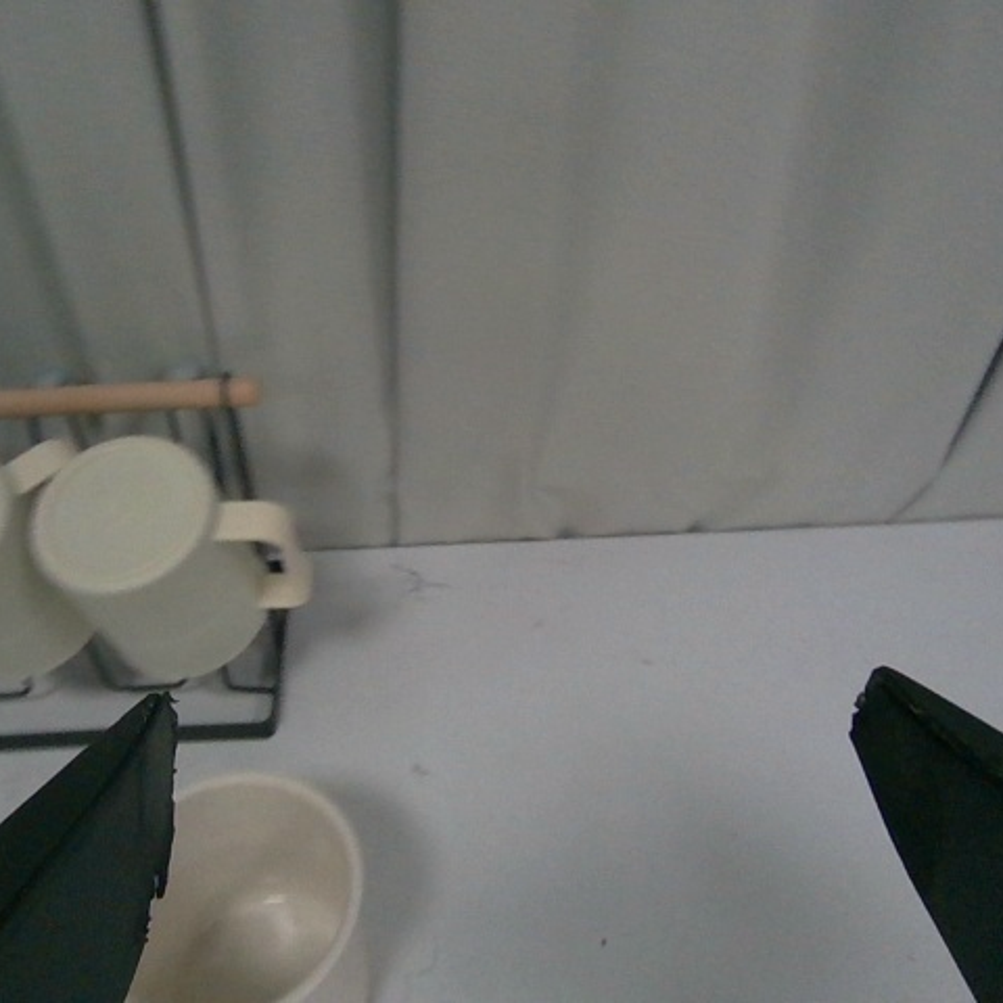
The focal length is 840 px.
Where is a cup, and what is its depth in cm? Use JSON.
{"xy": [136, 538], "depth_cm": 33.0}
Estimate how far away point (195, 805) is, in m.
0.321
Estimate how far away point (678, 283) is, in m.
0.416
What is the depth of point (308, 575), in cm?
39.1
